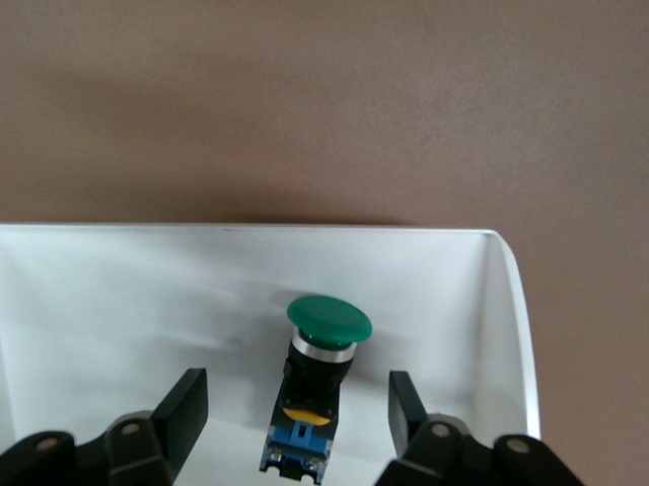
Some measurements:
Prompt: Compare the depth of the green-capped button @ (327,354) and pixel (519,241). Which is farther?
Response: pixel (519,241)

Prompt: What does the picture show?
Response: Two black gripper fingers reach toward a green-capped push button with a black and blue body in a white container, against a plain brown surface.

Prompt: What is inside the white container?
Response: A push button with a green cap is inside the white container.

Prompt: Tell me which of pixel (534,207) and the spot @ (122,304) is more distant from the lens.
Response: pixel (534,207)

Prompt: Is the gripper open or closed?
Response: The gripper is open, with a wide gap between its two fingers.

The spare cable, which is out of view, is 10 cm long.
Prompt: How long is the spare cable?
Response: The spare cable is 10 cm long.

